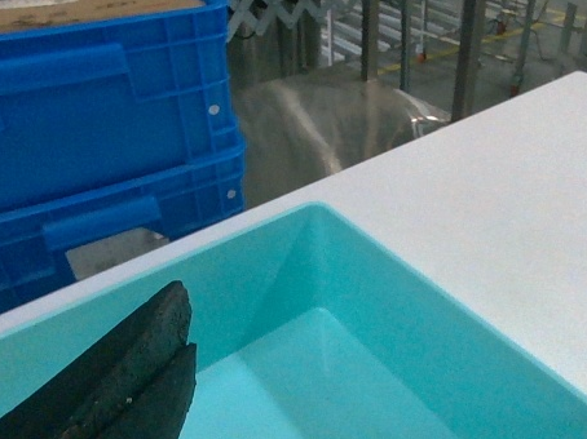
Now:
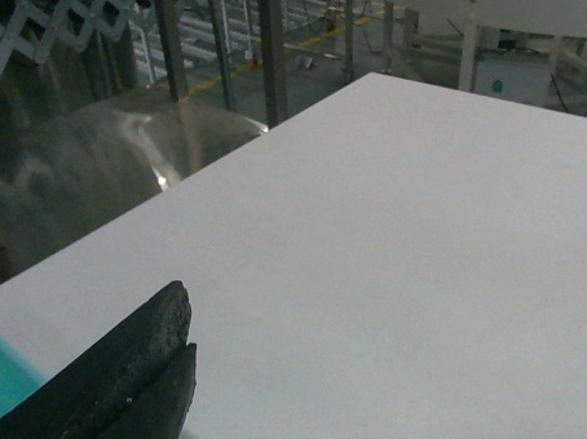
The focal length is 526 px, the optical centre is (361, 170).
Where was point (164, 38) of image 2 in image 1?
[366, 22]
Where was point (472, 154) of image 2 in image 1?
out of view
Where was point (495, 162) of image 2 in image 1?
out of view
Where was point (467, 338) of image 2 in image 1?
out of view
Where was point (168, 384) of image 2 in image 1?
on the gripper
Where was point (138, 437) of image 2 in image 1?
on the gripper
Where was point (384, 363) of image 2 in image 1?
out of view
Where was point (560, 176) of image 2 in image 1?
out of view
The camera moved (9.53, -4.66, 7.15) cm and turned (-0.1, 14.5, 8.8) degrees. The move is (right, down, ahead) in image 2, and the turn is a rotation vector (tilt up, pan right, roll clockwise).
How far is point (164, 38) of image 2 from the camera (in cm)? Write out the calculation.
In image 1: (366, 22)
Lens distortion: small
With the camera's turn undone = (366, 22) rotated by (0.1, -14.5, -8.8) degrees = (207, 27)
Shift in x = 207 - 164 = 43 px
Pixels from centre = 207 - 361 = -154 px
Depth = (focal length · move right - pixels from centre · move ahead) / shift = (526 · 9.53 - (-154) · 7.15) / 43 = (5012.78 - (-1101.1)) / 43 = 6113.88 / 43 = 142.2 cm
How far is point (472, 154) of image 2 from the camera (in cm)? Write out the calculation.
In image 1: out of view, so can't triangulate
Estimated depth ≈ 68.2 cm
